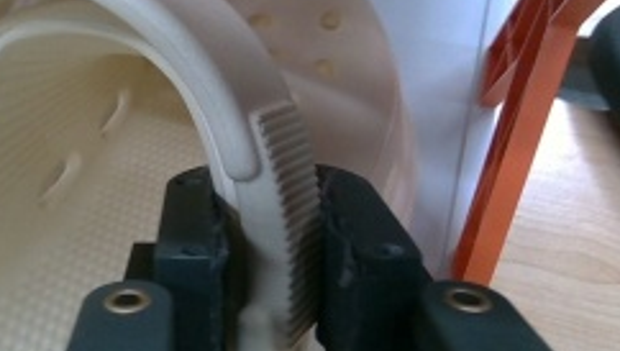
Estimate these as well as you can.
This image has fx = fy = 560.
The extra depth of the spot at (454, 152) over the spot at (511, 334) is 149 millimeters.
Of the spot at (498, 326) and the spot at (298, 149), the one nearer the lens is the spot at (498, 326).
The image puts the spot at (224, 139) at a depth of 83 millimeters.
From the viewpoint of this photo, the spot at (395, 257) is 77 millimeters away.
The straight-line distance between the spot at (511, 334) and the spot at (1, 116) is 114 millimeters.
The camera is separated from the spot at (1, 116) by 122 millimeters.
The segment joining the spot at (298, 149) and the spot at (454, 152) has a length of 137 millimeters.
